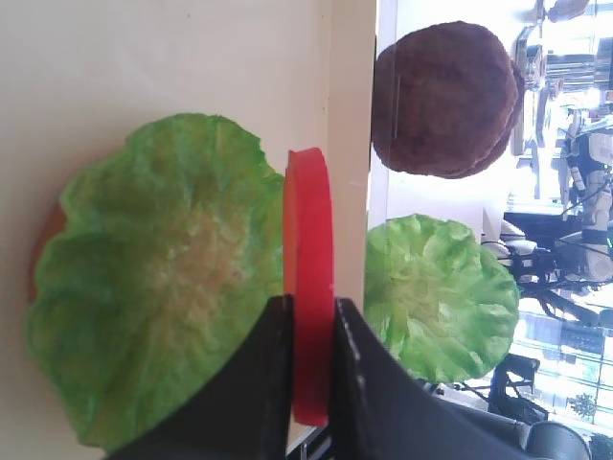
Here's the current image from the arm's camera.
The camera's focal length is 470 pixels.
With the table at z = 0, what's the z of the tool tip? About 8.1 cm
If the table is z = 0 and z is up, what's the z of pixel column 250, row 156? About 2.2 cm
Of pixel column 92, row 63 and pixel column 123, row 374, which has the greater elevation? Pixel column 123, row 374
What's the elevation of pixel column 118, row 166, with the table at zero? About 1.9 cm
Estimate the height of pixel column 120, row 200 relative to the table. About 1.9 cm
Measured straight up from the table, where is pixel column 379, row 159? About 2.0 cm
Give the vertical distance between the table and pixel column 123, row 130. About 0.0 cm
